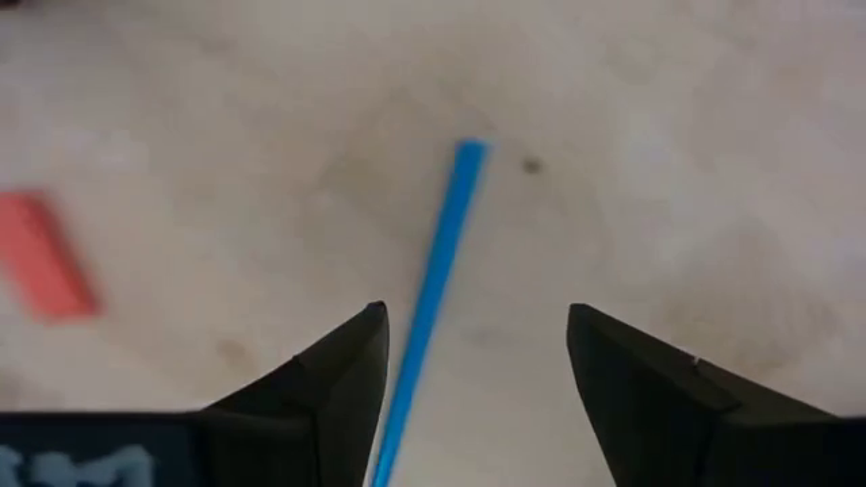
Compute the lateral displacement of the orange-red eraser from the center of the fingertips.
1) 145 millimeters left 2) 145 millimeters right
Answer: 1
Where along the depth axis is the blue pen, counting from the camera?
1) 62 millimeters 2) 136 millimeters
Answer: 2
